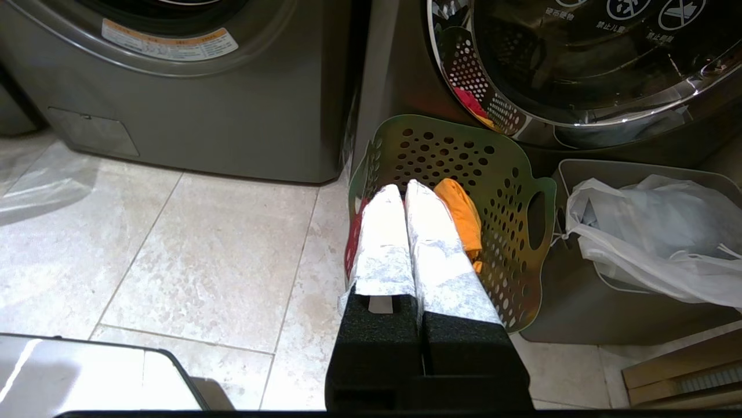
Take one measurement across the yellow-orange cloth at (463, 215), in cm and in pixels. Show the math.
Physical size: about 15.7 cm
Edges: (444, 179), (481, 250)
Apparent size = sqrt((481 - 444)^2 + (250 - 179)^2) = 80 px
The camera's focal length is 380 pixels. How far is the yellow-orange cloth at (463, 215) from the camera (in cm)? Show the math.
Distance from the camera = focal length * physical size / apparent size = 380 * 15.7 / 80 = 74.6 cm
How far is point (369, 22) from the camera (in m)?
0.599
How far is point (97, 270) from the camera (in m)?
0.760
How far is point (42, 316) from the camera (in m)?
0.703
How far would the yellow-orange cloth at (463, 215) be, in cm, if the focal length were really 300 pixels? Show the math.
Distance from the camera = focal length * physical size / apparent size = 300 * 15.7 / 80 = 58.9 cm
